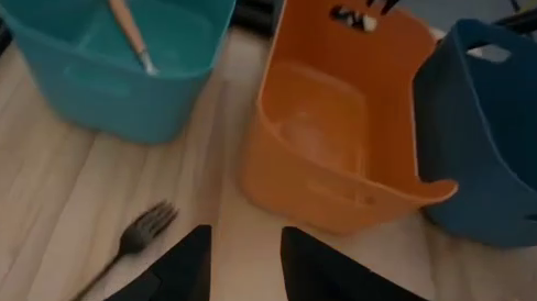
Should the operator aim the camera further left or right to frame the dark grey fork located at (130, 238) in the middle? left
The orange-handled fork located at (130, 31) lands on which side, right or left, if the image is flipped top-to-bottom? left
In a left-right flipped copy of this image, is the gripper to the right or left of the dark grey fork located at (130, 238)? left
